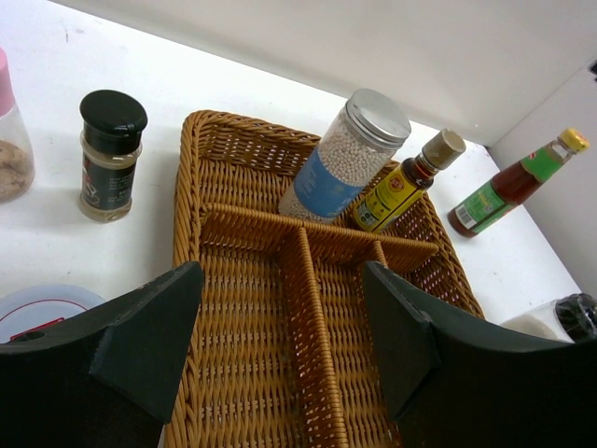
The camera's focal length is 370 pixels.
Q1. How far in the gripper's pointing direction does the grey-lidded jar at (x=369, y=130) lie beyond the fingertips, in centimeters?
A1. 15.3 cm or so.

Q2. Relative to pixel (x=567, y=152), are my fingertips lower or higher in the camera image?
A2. The fingertips are lower in the camera image.

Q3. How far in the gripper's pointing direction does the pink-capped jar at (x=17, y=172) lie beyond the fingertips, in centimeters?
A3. 12.1 cm or so.

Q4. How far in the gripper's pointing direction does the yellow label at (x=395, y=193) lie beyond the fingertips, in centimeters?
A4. 17.6 cm or so.

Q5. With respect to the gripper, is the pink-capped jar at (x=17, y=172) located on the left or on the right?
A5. Looks like left.

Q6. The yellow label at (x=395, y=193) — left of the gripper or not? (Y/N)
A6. N

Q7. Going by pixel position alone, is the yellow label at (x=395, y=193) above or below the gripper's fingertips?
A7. In the frame, the yellow label at (x=395, y=193) is above the gripper's fingertips.

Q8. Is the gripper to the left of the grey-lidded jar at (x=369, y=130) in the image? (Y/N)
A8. Y

